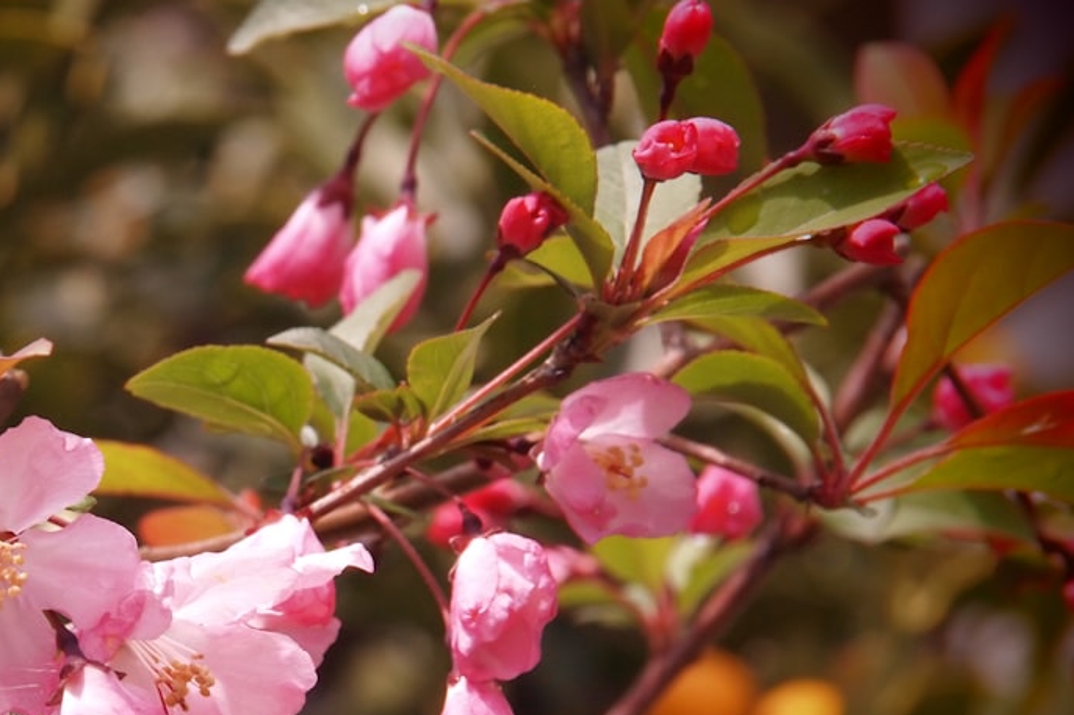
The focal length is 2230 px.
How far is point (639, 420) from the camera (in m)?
0.29
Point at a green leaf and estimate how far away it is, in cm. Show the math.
Location: (232, 390)
Edge pixels: (130, 377), (312, 404)
Size in the image = sqrt((312 - 130)**2 + (404 - 377)**2) = 184 px
Actual size ~ 2.6 cm
Depth = focal length * actual size / size in the image = 2230 * 2.6 / 184 = 31.5 cm
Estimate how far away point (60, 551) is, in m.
0.27
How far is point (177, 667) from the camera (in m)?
0.28
